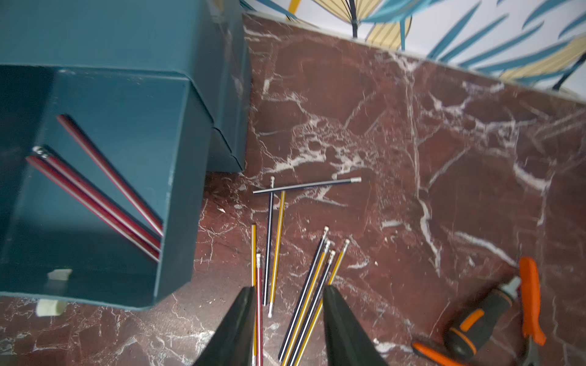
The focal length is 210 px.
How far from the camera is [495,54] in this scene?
0.42 meters

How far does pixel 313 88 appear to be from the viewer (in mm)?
417

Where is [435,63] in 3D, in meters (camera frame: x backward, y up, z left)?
(-0.437, 0.231, -0.314)

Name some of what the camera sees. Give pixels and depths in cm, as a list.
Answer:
- orange-handled screwdriver (475, 320): 28.5 cm

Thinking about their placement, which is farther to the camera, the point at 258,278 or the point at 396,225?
the point at 396,225

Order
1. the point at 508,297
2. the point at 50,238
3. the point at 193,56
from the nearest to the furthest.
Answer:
the point at 193,56
the point at 50,238
the point at 508,297

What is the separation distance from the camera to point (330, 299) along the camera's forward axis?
8.4 cm

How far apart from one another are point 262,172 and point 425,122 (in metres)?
0.33

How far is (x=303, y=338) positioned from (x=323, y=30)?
56.9cm

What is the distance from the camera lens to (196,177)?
190 mm

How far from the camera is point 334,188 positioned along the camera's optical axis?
363 mm

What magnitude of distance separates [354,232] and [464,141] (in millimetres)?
274

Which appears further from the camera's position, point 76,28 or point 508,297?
point 508,297

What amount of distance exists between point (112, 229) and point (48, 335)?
0.26 m

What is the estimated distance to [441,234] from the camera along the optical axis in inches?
13.52

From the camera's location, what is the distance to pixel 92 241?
19.6 cm

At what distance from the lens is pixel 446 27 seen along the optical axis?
1.335ft

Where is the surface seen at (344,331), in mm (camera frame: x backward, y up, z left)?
(-67, -46, -19)
